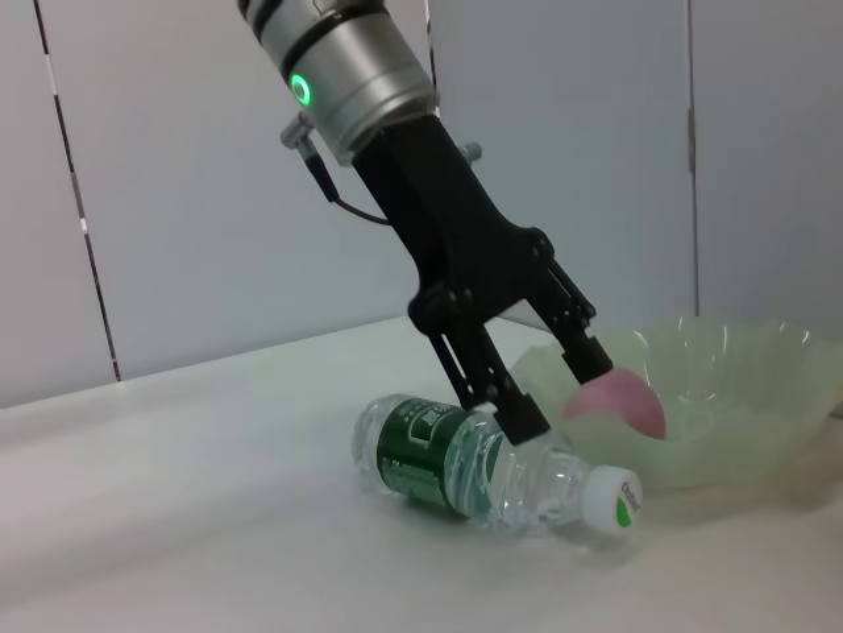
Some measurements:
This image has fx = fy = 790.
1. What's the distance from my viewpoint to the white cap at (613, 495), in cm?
Approx. 39.3 centimeters.
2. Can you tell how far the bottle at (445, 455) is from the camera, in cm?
Approx. 43.9 centimeters.
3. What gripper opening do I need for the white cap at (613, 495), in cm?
Approx. 3.1 centimeters.
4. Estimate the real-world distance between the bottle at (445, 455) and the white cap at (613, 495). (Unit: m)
Approx. 0.094 meters.
